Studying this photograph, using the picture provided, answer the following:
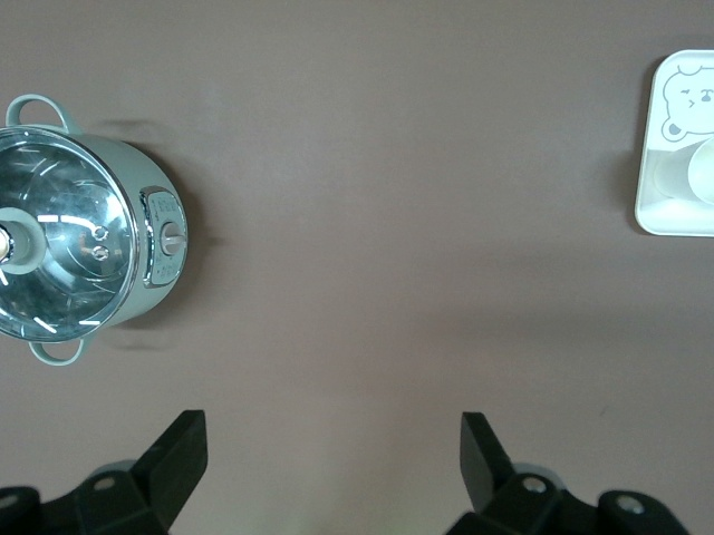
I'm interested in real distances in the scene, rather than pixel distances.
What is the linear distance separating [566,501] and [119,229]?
555mm

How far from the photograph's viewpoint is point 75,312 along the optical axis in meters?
0.532

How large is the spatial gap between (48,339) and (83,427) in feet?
0.797

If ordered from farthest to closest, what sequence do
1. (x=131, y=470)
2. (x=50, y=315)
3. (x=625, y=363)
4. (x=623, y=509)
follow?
(x=625, y=363), (x=50, y=315), (x=131, y=470), (x=623, y=509)

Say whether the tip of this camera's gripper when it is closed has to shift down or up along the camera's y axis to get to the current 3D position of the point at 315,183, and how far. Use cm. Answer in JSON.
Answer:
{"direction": "up", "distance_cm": 18.1}

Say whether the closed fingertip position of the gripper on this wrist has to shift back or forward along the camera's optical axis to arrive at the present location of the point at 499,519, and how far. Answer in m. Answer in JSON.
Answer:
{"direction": "back", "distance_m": 0.076}

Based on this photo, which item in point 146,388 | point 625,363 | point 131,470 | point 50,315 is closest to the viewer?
point 131,470

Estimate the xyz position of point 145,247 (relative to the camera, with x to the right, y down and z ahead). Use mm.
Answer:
(-242, -27, 484)

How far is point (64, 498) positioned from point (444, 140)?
0.537m

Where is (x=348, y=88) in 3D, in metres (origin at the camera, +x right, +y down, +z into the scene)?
(-0.015, -0.237, 0.556)

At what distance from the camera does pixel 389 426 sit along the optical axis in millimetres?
629

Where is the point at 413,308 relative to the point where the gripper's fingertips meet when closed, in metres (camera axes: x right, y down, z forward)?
(0.083, -0.013, 0.433)

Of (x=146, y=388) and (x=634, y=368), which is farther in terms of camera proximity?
(x=146, y=388)

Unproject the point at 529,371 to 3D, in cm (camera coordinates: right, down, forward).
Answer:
(23.5, 13.9, 60.1)

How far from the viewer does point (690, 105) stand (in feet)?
1.728

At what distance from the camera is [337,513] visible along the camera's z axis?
2.162 feet

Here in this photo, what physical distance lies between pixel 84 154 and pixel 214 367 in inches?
12.94

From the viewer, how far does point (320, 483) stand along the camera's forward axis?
0.652 m

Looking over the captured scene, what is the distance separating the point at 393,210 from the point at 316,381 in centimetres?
26.9

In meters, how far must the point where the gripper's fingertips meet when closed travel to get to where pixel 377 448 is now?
0.513

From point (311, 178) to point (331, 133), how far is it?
65 millimetres

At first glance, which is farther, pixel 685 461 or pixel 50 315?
pixel 685 461

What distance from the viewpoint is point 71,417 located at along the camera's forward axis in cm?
66.5

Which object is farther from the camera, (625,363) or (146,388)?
(146,388)

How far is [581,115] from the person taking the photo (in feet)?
1.776

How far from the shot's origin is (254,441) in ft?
2.130

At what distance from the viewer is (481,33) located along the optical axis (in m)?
0.534
